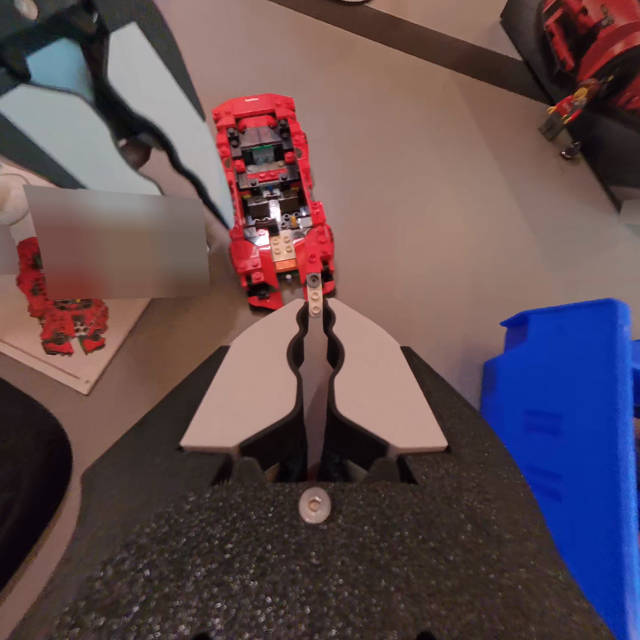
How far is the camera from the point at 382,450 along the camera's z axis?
0.210 ft

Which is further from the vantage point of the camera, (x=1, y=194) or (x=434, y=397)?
(x=1, y=194)

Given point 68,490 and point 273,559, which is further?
point 68,490

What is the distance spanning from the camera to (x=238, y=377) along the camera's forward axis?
8.2 cm

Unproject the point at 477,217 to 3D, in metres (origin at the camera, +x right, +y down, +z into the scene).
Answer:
(0.129, -0.084, 0.220)

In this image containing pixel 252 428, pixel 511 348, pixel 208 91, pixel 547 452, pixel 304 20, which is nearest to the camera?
pixel 252 428

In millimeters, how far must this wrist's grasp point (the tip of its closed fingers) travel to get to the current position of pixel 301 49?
295

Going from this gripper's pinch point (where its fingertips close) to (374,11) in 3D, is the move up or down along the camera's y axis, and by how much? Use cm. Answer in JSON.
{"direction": "up", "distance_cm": 32.4}

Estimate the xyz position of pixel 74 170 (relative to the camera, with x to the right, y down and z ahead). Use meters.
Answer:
(-0.106, -0.064, 0.116)

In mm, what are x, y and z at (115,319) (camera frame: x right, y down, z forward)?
(-146, 0, 192)

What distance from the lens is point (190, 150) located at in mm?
141

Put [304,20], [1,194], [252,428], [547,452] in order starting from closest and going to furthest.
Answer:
[252,428] → [547,452] → [1,194] → [304,20]

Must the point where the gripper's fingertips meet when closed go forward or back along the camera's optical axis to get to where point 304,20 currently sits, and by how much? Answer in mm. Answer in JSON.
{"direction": "forward", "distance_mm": 142}

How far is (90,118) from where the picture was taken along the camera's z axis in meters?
0.12

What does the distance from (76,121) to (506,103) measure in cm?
33.8

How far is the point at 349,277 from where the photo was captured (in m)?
0.20

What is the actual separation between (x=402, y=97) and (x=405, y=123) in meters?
0.03

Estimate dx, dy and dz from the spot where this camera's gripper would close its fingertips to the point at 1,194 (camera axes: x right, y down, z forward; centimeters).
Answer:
(-25.5, -9.2, 7.3)

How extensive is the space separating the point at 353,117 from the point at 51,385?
0.32 metres

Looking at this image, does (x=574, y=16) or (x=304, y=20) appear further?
(x=304, y=20)

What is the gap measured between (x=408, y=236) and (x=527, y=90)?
0.21m

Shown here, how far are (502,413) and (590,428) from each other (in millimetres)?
59

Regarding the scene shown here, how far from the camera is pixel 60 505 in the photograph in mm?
160

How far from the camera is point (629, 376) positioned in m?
0.09

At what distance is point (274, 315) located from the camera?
4.37 inches

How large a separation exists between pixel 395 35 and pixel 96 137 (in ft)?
1.06

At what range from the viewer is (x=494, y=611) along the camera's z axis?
3.8 centimetres
